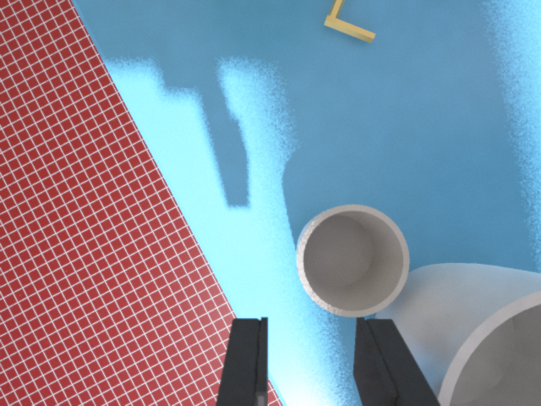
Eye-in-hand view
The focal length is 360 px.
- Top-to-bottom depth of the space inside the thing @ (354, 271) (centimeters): 2.8
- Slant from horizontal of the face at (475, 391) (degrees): 0
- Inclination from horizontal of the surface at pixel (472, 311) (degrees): 90
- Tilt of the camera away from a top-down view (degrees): 1
